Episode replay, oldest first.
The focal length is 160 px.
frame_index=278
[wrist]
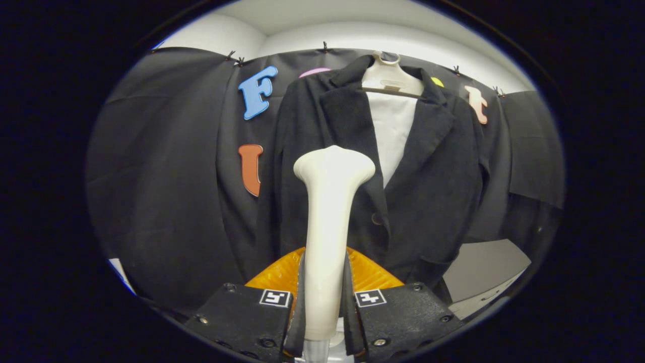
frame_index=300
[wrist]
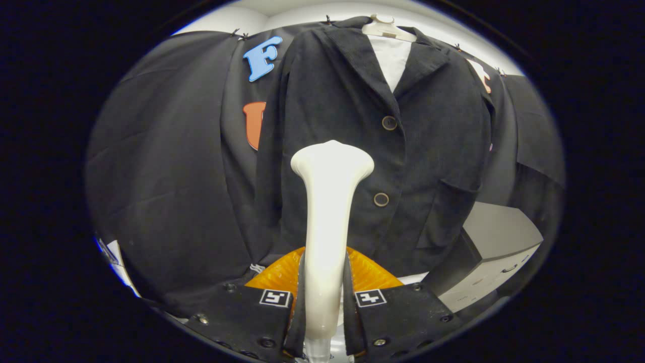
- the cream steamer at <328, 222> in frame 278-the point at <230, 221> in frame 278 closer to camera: the cream steamer at <328, 222> in frame 278
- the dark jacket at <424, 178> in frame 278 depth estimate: 8.8in
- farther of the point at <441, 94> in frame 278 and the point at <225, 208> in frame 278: the point at <225, 208> in frame 278
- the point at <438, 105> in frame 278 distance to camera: 7.8in
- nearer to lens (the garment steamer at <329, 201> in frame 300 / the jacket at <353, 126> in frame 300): the garment steamer
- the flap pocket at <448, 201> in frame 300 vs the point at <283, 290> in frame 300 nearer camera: the point at <283, 290> in frame 300
